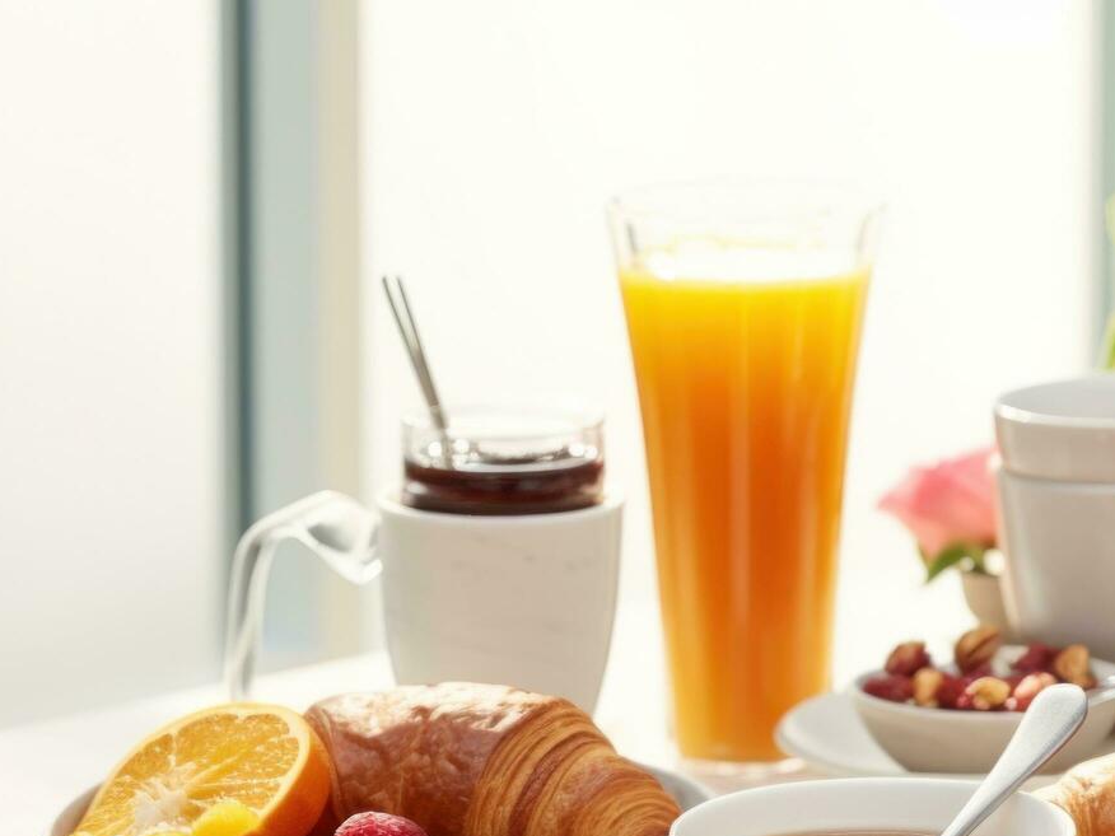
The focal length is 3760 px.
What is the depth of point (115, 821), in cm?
98.3
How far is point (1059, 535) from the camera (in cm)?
123.4
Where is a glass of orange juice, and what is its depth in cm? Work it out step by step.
Pixel: (742, 437)
Endpoints: (742, 183), (742, 762)
Span in the image = 762 − 183 = 579 px
True span ≈ 19.2 cm
Depth = focal length × true span ÷ span in the image = 3760 × 19.2 ÷ 579 = 124.7 cm
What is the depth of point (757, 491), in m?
1.24
